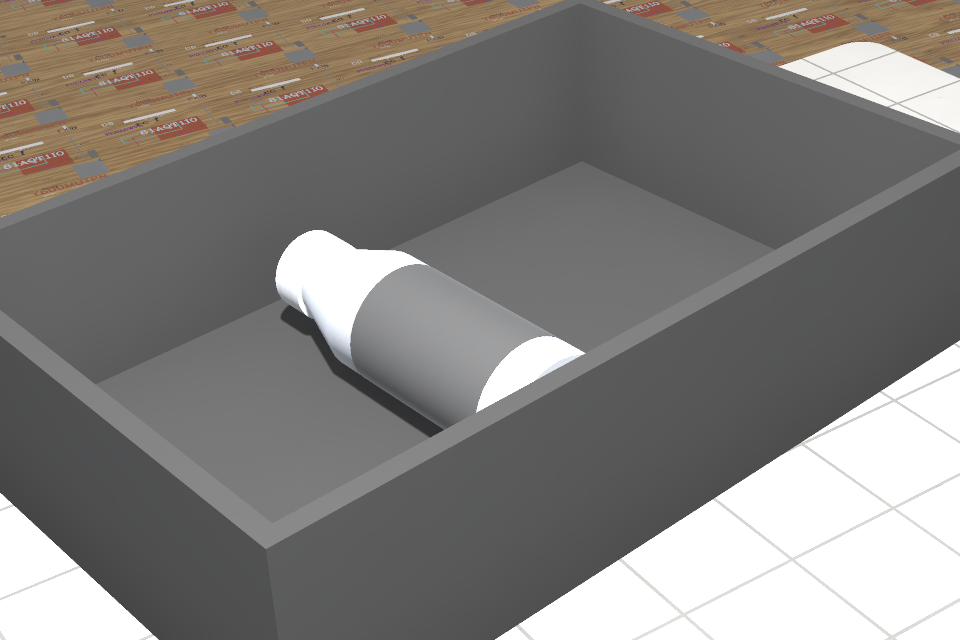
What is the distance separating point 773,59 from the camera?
2.57 m

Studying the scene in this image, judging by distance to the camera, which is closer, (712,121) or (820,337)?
(820,337)

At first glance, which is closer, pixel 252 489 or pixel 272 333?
pixel 252 489

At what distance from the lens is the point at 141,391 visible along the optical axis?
0.60 meters

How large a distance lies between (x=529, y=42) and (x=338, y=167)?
0.329 feet

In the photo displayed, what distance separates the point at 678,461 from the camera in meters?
0.52

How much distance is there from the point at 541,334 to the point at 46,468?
158 millimetres

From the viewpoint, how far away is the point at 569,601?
508 mm

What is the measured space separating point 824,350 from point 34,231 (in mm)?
261

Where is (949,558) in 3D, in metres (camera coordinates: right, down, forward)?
(0.141, 0.072, 0.517)

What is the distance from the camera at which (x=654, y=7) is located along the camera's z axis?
9.052 feet

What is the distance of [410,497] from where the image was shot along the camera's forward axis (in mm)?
446

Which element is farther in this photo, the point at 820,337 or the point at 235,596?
the point at 820,337

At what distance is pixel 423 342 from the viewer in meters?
0.56

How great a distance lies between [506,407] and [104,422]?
10.9 cm

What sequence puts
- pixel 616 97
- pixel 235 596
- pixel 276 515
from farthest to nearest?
pixel 616 97 → pixel 276 515 → pixel 235 596

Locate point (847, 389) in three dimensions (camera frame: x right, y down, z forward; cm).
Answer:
(12.3, 2.3, 57.6)

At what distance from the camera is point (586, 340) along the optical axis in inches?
24.43

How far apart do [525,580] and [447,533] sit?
0.140ft

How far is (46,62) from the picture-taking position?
2.67m

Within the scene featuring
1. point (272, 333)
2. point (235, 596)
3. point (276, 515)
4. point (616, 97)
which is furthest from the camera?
point (616, 97)

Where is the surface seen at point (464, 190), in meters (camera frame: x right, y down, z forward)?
(-0.006, -0.052, 0.698)

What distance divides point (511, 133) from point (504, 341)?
18.2 cm
